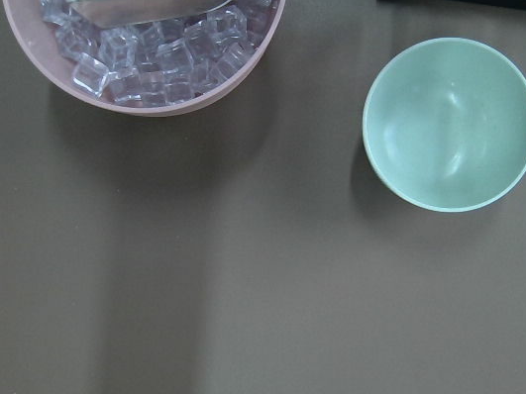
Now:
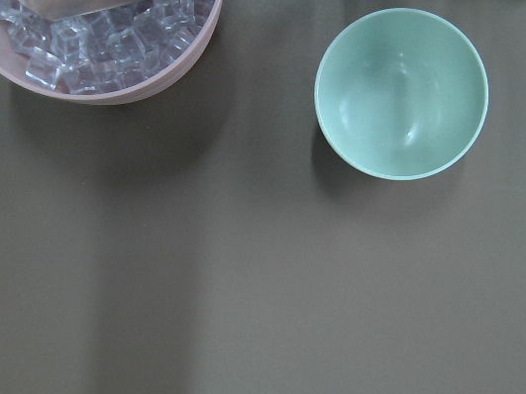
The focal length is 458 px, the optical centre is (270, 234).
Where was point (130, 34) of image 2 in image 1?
[181, 46]
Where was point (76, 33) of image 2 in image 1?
[125, 41]
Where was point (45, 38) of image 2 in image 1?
[91, 43]
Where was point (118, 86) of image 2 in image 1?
[164, 98]
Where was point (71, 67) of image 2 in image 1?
[118, 76]
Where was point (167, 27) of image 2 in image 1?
[218, 41]
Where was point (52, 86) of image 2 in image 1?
[98, 94]
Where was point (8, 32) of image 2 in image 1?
[55, 34]
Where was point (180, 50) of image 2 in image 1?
[232, 68]
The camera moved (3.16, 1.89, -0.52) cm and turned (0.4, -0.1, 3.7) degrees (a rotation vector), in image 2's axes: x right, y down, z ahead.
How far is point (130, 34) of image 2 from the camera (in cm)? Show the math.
Match in image 1: (181, 46)
Lens distortion: small
Corrected for the turn = (181, 46) rotated by (-0.4, 0.1, -3.7) degrees = (170, 56)
Disparity in x = 170 - 130 = 40 px
Pixels from centre = 170 - 270 = -100 px
Depth = (focal length * move right - pixels from centre * move ahead) / disparity = (458 * 3.16 - (-100) * (-0.52)) / 40 = (1447.28 - 52) / 40 = 1395.28 / 40 = 34.9 cm
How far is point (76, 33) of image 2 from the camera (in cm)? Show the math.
Match in image 1: (125, 41)
Lens distortion: small
Corrected for the turn = (125, 41) rotated by (-0.4, 0.1, -3.7) degrees = (114, 55)
Disparity in x = 114 - 76 = 38 px
Pixels from centre = 114 - 270 = -156 px
Depth = (focal length * move right - pixels from centre * move ahead) / disparity = (458 * 3.16 - (-156) * (-0.52)) / 38 = (1447.28 - 81.12) / 38 = 1366.16 / 38 = 36.0 cm
